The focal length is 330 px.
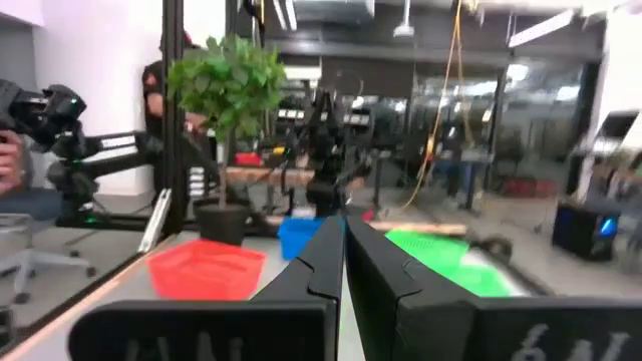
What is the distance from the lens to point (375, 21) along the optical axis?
12.812 feet

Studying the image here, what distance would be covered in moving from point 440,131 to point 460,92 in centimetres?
53.3

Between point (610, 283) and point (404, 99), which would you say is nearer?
point (610, 283)

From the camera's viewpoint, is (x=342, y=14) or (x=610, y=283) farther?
(x=342, y=14)

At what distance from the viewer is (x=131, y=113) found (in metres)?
3.394

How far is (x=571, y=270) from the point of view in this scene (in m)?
2.816

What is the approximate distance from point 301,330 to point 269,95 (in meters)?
0.726

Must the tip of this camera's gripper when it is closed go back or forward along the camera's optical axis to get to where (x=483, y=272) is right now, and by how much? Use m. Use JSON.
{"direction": "forward", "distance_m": 0.519}

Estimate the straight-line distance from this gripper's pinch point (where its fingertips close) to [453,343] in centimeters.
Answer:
7.1

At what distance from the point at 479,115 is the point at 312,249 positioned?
14.865 ft

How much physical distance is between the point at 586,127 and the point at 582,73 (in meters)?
0.659

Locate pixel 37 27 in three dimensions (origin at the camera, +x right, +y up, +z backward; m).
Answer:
(-2.817, 1.525, -3.195)

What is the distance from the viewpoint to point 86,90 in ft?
10.931

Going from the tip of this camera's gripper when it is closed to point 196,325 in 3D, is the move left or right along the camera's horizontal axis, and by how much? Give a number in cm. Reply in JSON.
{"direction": "left", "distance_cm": 2.4}

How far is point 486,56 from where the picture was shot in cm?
395.0

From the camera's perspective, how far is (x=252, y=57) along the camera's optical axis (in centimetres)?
67.8

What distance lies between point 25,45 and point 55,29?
0.303 meters

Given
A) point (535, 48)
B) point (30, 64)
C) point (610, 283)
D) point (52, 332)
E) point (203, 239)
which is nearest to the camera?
point (52, 332)

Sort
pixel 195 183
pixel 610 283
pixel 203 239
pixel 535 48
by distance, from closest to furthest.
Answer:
pixel 203 239, pixel 195 183, pixel 610 283, pixel 535 48

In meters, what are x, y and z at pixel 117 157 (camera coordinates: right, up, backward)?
(-0.659, 0.075, -1.044)

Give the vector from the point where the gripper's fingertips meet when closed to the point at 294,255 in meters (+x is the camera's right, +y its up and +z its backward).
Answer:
(-0.069, -0.144, -0.601)

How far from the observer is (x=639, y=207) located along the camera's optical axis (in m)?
2.832

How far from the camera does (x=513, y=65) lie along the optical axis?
394.8 cm

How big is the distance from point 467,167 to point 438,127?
2.128 feet

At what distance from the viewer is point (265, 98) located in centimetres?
72.0

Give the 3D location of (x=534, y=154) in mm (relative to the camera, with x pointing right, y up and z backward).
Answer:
(2712, 332, -4094)

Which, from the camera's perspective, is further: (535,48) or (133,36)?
(535,48)
